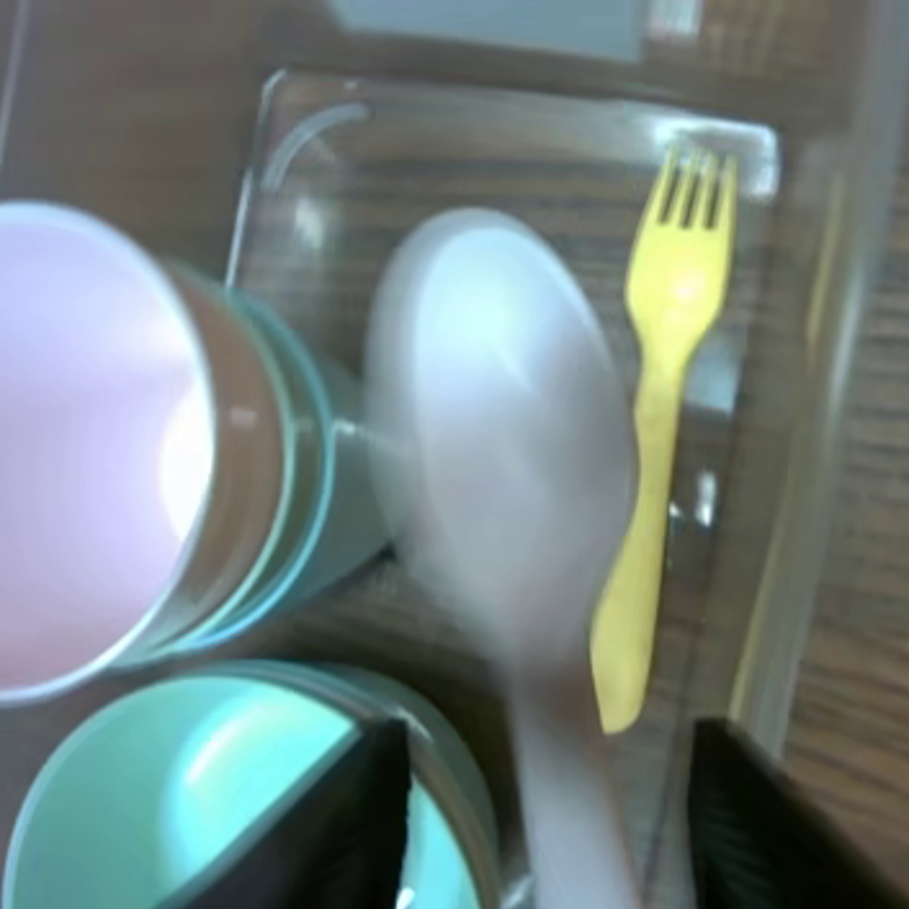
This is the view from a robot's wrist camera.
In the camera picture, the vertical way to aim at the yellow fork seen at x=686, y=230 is up.
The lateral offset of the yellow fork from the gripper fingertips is 3.9 centimetres to the right.
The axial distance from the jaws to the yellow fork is 15.5 centimetres.
